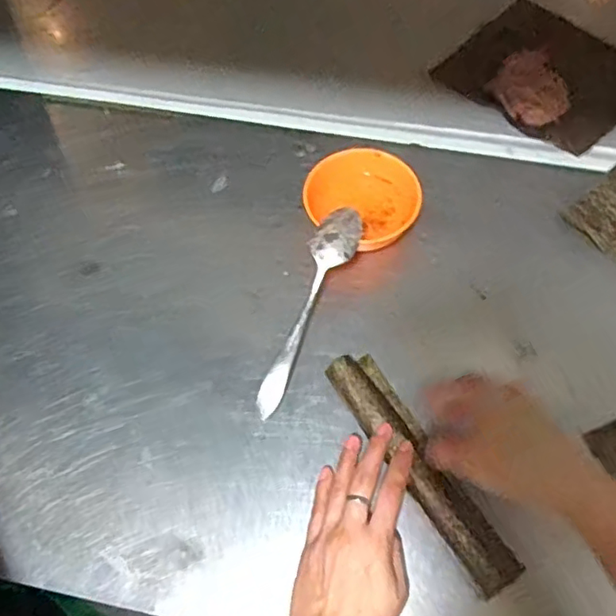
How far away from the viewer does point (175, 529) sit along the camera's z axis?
0.467 metres

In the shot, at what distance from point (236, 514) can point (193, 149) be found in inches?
15.00

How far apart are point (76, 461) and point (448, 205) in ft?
1.353

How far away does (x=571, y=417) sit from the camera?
0.500m

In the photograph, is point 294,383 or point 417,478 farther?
point 294,383

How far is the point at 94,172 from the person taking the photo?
0.626 m

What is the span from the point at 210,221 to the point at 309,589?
35.6 centimetres

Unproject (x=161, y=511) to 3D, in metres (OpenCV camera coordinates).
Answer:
(-0.115, 0.160, 0.473)

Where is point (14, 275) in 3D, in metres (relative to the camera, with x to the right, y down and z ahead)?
(-0.277, -0.031, 0.570)

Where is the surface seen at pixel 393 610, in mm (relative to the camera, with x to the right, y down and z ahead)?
(57, 203, 405)

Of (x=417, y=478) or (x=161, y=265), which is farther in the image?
(x=161, y=265)

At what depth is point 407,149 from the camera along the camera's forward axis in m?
0.639

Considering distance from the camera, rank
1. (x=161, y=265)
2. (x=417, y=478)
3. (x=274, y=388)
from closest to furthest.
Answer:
(x=417, y=478)
(x=274, y=388)
(x=161, y=265)

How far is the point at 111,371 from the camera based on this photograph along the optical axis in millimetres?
526

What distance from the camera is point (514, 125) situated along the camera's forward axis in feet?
2.157

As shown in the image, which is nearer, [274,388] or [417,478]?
[417,478]

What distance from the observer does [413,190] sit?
579 mm

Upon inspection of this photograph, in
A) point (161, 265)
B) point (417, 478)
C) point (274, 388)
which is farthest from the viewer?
point (161, 265)

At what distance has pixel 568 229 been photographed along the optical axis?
582 mm

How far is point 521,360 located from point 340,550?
0.231 meters

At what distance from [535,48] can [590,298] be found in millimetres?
311

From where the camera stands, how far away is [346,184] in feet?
1.880

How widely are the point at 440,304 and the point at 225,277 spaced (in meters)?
0.202
